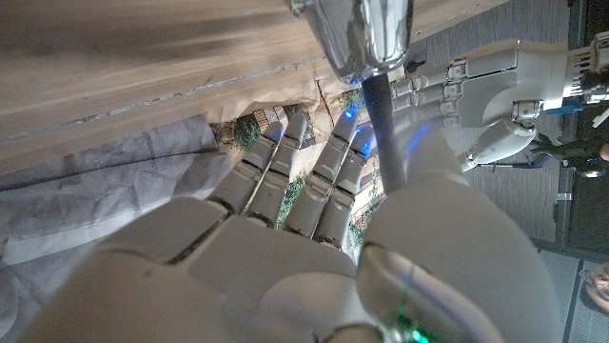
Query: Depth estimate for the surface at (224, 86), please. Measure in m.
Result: The camera is 0.28 m from the surface at (224, 86).
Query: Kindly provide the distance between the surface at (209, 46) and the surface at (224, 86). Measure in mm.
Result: That's roughly 151 mm.
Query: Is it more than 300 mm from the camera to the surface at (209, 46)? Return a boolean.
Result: False
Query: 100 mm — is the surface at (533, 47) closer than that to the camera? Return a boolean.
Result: False
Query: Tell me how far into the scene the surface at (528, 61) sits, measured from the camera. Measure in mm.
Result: It's roughly 217 mm from the lens.
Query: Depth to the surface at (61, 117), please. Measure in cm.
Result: Estimated at 17 cm.
